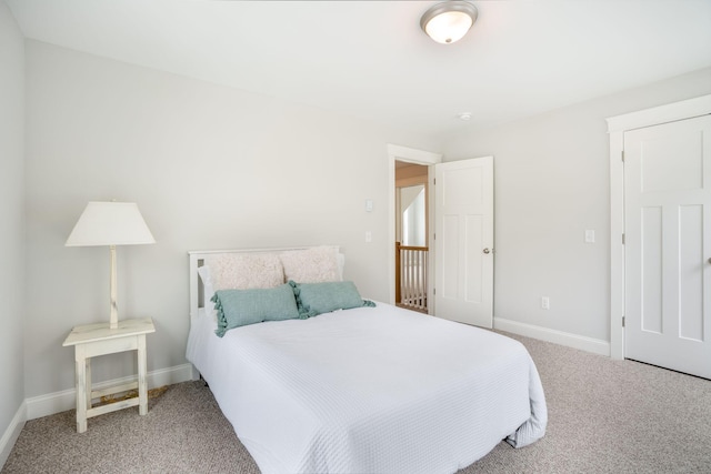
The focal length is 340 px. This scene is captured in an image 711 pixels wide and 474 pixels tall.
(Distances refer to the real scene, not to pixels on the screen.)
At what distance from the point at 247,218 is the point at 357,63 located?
5.01 feet

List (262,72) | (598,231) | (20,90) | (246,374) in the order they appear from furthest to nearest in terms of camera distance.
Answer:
1. (598,231)
2. (262,72)
3. (20,90)
4. (246,374)

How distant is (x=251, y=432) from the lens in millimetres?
1532

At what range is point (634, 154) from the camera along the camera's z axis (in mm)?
2961

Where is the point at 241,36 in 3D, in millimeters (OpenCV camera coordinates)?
(-709, -1252, 2141)

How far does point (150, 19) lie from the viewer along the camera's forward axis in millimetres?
1970

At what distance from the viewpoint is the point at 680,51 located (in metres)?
2.36

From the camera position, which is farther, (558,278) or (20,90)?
(558,278)

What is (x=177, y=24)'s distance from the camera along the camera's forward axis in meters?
2.03

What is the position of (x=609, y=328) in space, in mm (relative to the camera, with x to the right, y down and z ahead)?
(2319, 832, 3141)

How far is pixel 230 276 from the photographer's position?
2490 mm

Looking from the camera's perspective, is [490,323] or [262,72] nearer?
[262,72]

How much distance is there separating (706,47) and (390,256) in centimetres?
298

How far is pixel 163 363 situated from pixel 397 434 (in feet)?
7.00

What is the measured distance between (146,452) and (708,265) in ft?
13.1

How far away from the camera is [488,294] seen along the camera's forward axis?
3953 millimetres

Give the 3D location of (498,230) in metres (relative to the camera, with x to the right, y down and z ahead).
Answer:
(1.64, -0.08, 3.96)

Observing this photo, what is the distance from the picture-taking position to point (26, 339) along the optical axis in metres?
2.15

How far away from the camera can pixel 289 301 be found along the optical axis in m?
2.44

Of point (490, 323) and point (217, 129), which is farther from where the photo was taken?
point (490, 323)

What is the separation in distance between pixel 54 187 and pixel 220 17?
153cm

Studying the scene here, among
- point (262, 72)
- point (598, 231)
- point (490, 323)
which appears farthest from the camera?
point (490, 323)

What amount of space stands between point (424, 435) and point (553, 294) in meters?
2.82
